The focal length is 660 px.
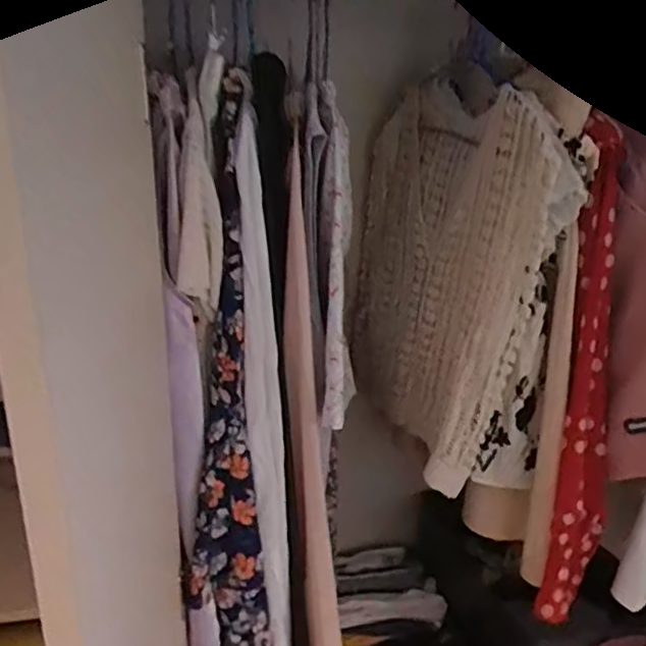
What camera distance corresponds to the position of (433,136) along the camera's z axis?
3.294ft

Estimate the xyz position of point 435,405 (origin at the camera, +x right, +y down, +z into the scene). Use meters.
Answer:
(0.166, 0.121, 0.968)

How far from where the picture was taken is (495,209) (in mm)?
827

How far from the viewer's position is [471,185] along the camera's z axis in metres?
0.888

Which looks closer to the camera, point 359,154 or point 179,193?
point 179,193

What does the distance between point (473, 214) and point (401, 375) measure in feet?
0.976

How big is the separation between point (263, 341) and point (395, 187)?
47.7 centimetres

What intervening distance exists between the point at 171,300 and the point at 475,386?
0.412m

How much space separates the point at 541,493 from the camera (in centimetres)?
88.0

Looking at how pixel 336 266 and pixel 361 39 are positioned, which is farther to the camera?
pixel 361 39

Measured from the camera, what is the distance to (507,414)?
0.886 metres

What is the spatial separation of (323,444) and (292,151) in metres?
0.343

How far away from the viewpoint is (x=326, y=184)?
73.5cm

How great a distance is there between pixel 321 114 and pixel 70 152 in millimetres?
414

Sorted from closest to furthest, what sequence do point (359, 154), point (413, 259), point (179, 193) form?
point (179, 193), point (413, 259), point (359, 154)

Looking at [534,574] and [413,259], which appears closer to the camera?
[534,574]

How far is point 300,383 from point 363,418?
1.651 feet

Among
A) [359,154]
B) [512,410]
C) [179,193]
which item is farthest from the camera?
[359,154]

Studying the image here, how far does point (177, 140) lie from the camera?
2.310 feet

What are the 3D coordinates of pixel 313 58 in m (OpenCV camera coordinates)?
(-0.013, -0.360, 0.894)

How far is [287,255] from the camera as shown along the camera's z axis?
2.423 feet

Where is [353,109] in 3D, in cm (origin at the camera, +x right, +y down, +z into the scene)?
(5.1, -36.5, 112.2)

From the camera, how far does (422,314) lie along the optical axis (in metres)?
1.006
